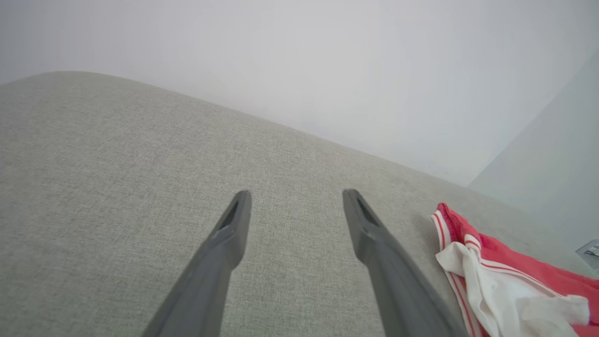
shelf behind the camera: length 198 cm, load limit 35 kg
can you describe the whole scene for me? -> a gripper with two dark fingers is held open over a wide grey surface with a fabric-like texture. some crumpled cloth lies at the right edge, and there are plain pale walls behind.
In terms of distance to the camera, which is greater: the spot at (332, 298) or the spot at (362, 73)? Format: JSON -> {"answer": "spot at (362, 73)"}
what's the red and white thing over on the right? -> a crumpled piece of fabric
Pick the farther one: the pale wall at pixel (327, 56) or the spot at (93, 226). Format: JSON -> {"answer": "pale wall at pixel (327, 56)"}
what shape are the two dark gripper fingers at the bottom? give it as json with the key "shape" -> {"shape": "long and tapered"}
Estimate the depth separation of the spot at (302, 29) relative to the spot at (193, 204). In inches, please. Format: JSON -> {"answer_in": 10.3}
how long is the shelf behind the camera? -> 198 cm
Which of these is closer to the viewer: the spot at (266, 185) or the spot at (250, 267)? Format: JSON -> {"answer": "spot at (250, 267)"}
